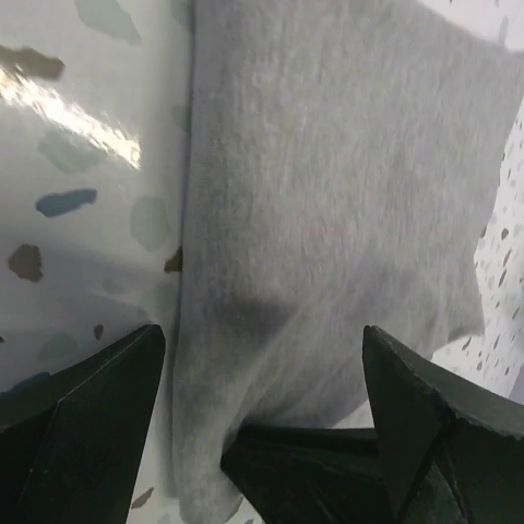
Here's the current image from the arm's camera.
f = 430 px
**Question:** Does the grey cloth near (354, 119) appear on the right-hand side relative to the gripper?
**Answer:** yes

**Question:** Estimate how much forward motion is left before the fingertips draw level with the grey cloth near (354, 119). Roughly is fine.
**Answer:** Roughly 10 centimetres.

